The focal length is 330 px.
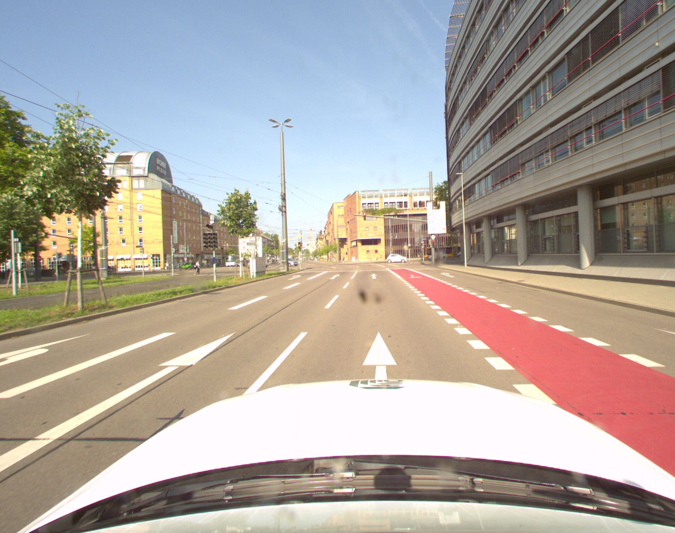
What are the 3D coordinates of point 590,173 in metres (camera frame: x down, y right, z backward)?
(-3.95, 10.90, -12.90)

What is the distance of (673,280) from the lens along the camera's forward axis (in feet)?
32.9

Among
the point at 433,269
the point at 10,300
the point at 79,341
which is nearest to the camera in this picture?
the point at 79,341

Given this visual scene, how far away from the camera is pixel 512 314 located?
7.76 metres

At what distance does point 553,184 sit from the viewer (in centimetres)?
1548

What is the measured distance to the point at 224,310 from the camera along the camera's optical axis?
1005cm

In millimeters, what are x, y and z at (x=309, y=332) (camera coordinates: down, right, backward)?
(1322, -529, -6823)

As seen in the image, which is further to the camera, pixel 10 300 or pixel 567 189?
pixel 10 300

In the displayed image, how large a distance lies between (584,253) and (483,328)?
11757 millimetres

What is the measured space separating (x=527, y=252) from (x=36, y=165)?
22.9m

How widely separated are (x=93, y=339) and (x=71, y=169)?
17.7ft

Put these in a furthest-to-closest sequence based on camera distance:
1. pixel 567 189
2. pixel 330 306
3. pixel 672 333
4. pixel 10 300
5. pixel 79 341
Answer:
pixel 10 300, pixel 567 189, pixel 330 306, pixel 79 341, pixel 672 333

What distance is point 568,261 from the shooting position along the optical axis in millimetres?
15881

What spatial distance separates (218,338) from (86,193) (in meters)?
6.49

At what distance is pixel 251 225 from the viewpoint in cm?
2217

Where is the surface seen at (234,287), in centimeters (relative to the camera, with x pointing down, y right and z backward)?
(103, -507, -1730)

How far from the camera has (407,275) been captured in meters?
22.7

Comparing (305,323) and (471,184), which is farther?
(471,184)

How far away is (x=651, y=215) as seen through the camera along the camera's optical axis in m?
11.8

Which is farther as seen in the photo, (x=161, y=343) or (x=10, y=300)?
(x=10, y=300)

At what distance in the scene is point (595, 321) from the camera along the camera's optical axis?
22.0ft

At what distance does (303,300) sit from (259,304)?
1.49 m

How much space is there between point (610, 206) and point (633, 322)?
10.3 metres
